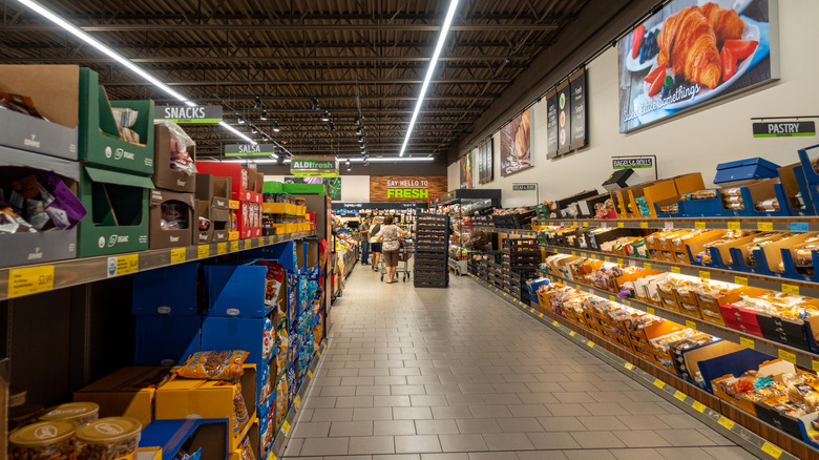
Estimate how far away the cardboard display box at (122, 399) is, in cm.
154.4
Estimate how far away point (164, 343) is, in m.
1.95
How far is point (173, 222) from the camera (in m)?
1.27
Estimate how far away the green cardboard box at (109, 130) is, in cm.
104.4
